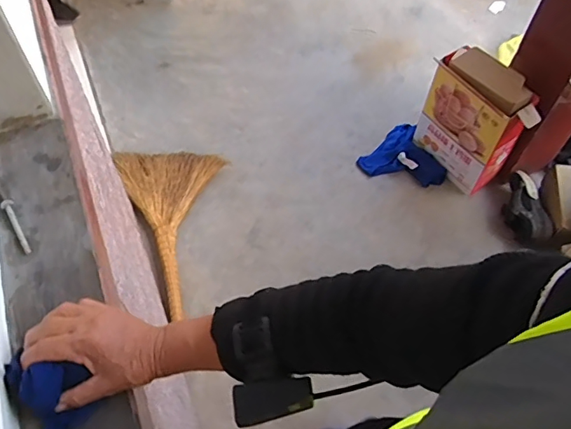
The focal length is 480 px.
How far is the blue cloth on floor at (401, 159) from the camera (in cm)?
184.4
